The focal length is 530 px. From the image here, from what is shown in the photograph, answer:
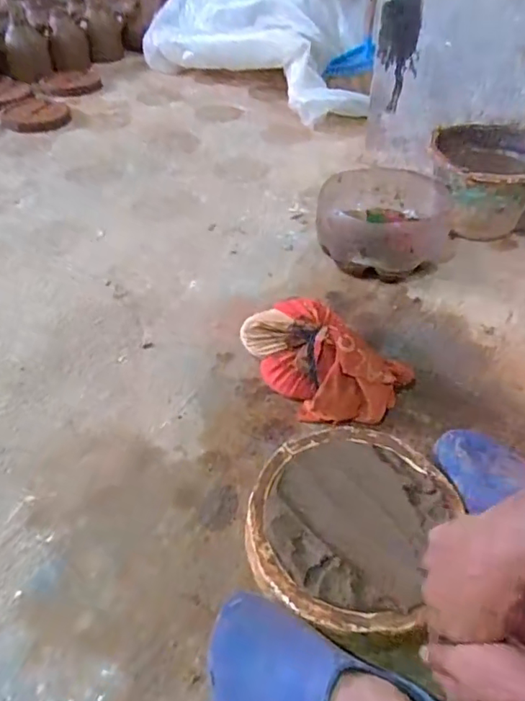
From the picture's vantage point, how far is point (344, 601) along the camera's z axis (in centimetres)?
51.3

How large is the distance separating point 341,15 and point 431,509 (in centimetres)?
152.4

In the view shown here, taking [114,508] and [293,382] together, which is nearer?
[114,508]

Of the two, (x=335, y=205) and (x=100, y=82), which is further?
(x=100, y=82)

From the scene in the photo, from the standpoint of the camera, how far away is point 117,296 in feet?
3.10

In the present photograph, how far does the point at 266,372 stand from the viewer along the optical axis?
75.9cm

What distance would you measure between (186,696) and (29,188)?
3.627ft

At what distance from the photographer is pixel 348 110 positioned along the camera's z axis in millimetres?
1437

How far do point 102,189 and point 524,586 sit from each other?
46.14 inches

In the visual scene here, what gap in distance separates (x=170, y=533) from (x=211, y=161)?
1.00 metres

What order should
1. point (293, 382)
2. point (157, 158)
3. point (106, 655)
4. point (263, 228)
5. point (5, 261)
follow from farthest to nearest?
point (157, 158) > point (263, 228) > point (5, 261) > point (293, 382) > point (106, 655)

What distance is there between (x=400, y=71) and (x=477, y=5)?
187 millimetres

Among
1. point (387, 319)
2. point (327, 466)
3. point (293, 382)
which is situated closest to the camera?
point (327, 466)

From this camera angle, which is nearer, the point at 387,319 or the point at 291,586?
the point at 291,586

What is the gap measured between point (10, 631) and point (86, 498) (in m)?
0.15

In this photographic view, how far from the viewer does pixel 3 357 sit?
2.697ft

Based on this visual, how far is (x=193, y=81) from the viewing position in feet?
5.82

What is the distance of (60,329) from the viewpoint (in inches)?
34.37

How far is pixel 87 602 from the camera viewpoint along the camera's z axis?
55.7 cm

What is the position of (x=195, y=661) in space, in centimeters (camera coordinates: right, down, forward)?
(-6.6, 30.4, 51.8)

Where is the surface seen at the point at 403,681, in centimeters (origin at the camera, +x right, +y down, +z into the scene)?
(11.9, 27.9, 44.7)

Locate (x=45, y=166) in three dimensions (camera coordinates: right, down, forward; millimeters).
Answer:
(-550, -465, 1322)

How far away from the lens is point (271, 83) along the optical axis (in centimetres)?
159.5
